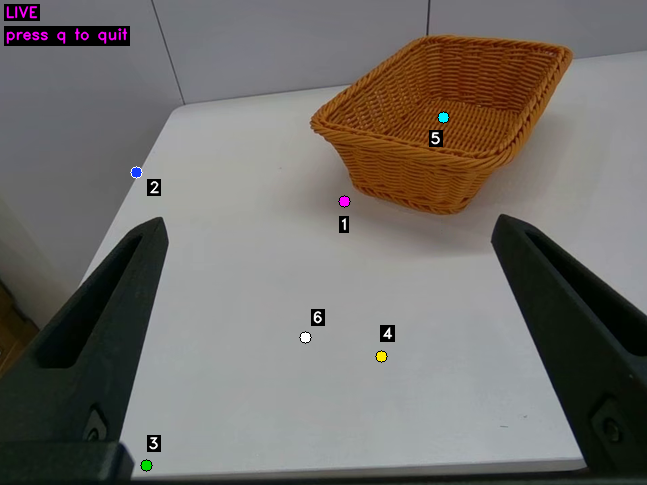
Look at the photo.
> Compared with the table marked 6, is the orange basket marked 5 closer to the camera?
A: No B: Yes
A: No
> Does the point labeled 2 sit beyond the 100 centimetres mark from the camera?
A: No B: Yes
A: No
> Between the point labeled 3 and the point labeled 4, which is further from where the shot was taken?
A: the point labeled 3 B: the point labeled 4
B: the point labeled 4
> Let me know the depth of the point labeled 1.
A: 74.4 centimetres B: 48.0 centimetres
B: 48.0 centimetres
